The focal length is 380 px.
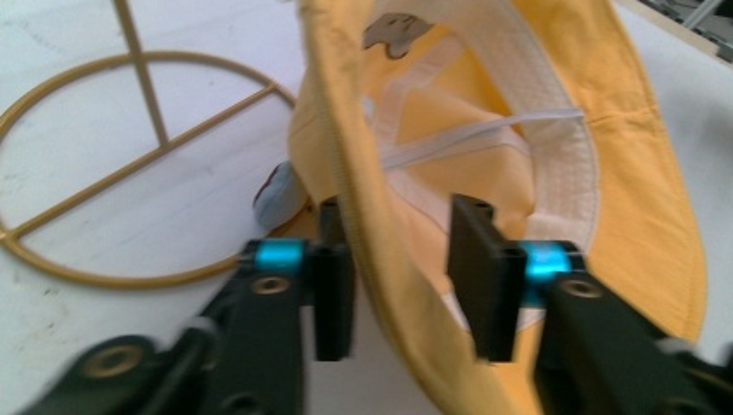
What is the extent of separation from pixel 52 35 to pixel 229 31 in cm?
10.4

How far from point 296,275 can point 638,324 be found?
2.32 inches

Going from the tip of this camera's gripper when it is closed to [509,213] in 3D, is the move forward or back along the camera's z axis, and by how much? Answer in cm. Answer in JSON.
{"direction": "forward", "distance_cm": 8.4}

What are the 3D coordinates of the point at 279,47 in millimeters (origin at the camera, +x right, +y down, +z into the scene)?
(-63, -115, 269)

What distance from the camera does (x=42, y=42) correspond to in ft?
0.74

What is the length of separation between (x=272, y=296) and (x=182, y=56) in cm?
23.0

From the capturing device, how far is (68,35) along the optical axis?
0.23 meters

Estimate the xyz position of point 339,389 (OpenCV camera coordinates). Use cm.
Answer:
(-1.1, 7.5, 15.4)

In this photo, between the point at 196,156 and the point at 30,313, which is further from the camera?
the point at 196,156

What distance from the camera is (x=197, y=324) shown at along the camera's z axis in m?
0.07

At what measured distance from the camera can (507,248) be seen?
0.08 metres

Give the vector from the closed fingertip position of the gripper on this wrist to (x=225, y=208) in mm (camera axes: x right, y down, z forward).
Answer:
(-81, -7, 76)

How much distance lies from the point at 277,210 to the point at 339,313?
10.0cm

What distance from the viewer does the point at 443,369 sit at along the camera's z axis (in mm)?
88

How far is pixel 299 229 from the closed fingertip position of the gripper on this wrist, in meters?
0.09

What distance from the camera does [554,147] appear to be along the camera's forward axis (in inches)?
7.95

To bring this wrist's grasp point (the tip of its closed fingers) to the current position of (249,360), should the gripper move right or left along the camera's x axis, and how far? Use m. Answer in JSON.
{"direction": "left", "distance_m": 0.026}

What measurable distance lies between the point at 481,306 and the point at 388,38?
159 millimetres

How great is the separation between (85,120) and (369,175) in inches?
7.78

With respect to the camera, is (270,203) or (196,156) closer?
(270,203)

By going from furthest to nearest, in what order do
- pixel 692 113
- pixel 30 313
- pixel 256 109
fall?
pixel 692 113, pixel 256 109, pixel 30 313

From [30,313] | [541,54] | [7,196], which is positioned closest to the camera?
[30,313]

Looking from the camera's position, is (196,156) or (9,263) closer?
(9,263)

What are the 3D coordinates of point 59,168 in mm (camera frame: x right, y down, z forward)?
(-150, -19, 182)

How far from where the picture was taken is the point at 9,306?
0.478 feet

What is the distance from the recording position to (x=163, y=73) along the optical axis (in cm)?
23.1

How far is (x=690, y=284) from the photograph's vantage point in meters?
0.16
